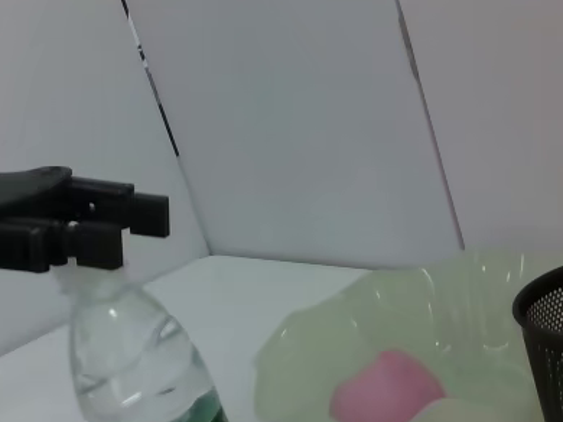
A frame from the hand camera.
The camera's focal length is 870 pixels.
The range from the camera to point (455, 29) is 60.7 cm.
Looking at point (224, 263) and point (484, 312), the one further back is point (224, 263).
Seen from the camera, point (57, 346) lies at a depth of 87.1 cm.
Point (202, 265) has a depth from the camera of 100.2 cm.
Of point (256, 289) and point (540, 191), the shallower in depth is point (540, 191).
